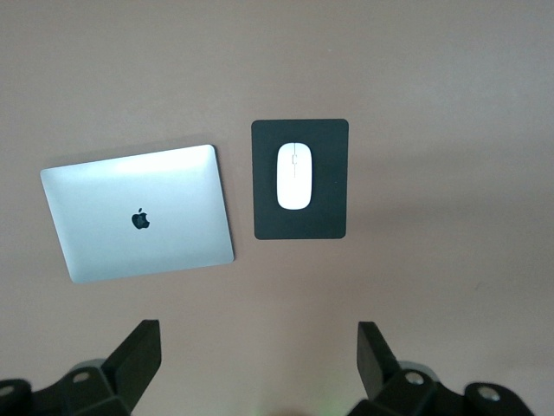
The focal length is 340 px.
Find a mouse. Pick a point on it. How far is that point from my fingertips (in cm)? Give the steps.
Where the fingertips would meet: pixel (258, 338), depth ≈ 16.4 cm
Mouse: pixel (294, 176), depth ≈ 56.7 cm
Forward = object depth − fingertip depth = 56.7 − 16.4 = 40.3 cm
Right of the fingertips ≈ 3.6 cm
Down from the fingertips ≈ -12.2 cm
Distance = √(forward² + right² + down²) = √(40.3² + 3.6² + (-12.2)²) = 42.3 cm
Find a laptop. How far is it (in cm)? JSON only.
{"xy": [139, 212], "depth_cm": 58.8}
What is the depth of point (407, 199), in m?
0.60
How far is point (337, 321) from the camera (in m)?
0.65
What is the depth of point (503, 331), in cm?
65.6
